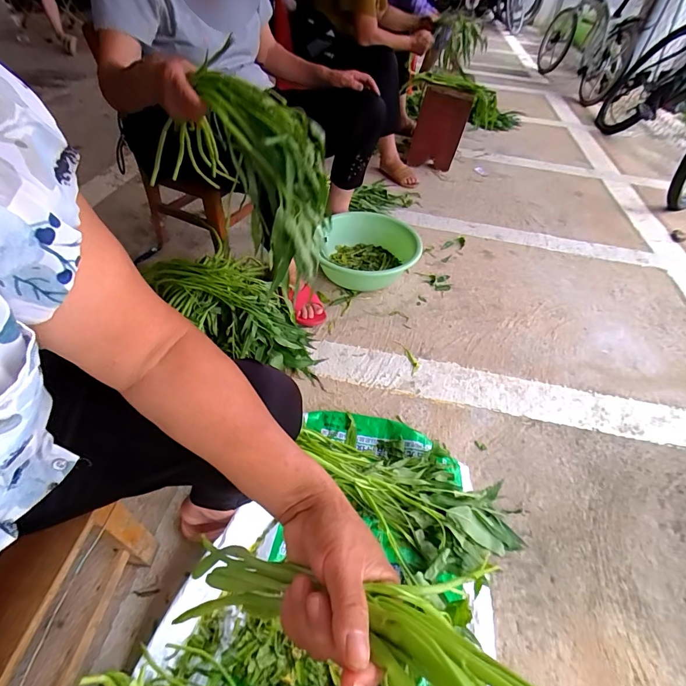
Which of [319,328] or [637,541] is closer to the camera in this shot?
[637,541]

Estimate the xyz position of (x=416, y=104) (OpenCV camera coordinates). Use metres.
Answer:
(0.375, -1.213, 1.917)

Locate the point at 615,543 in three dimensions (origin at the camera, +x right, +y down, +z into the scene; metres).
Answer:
(0.530, 0.389, 0.732)

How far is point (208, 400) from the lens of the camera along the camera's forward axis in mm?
305

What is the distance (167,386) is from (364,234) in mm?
1079

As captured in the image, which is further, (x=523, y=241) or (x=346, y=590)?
(x=523, y=241)

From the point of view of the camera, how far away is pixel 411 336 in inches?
41.72

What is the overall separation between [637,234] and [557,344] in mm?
839

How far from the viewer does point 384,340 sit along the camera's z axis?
1046 millimetres

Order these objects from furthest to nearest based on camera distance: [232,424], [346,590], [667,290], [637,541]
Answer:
[667,290] > [637,541] > [232,424] > [346,590]

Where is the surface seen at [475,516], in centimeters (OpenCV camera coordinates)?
(24.9, 32.5, 70.7)

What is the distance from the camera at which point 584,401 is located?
0.957m

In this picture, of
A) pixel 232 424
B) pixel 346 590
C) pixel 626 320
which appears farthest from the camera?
pixel 626 320

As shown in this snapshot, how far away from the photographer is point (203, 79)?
581mm

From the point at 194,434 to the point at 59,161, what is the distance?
0.668ft

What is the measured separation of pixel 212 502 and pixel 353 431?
1.118 feet

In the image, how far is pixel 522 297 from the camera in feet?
3.923

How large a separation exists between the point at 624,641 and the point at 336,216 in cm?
124.7

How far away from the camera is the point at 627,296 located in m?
1.243

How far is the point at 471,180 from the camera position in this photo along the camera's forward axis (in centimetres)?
173.9

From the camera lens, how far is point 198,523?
0.647 metres

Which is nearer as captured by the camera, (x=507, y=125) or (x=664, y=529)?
(x=664, y=529)

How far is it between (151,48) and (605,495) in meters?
1.386
